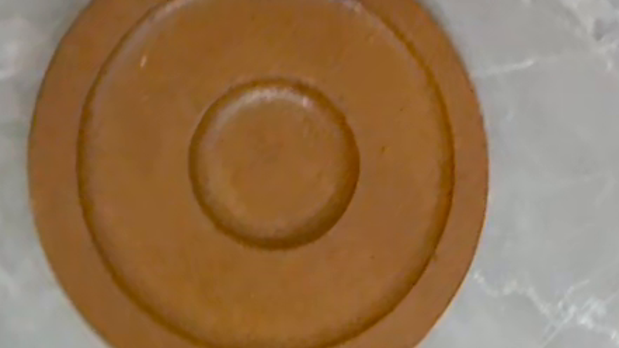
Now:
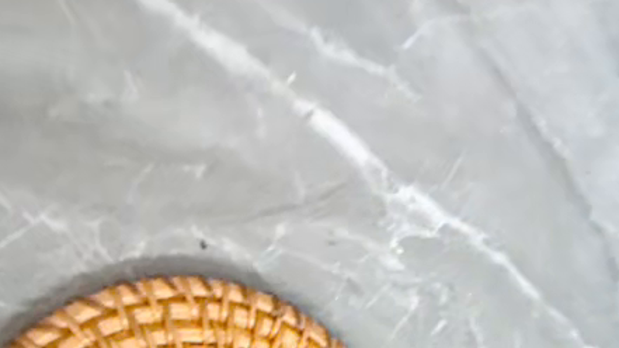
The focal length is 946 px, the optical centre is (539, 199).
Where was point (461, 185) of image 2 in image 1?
out of view
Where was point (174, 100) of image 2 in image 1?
out of view
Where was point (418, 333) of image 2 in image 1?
out of view
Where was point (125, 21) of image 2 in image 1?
out of view
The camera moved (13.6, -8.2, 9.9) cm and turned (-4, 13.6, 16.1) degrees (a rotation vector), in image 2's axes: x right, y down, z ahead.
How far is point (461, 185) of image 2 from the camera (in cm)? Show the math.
Match in image 1: out of view, so can't triangulate
Depth: about 26.9 cm
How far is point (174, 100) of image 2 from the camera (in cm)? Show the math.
Match in image 1: out of view, so can't triangulate
Depth: about 23.3 cm
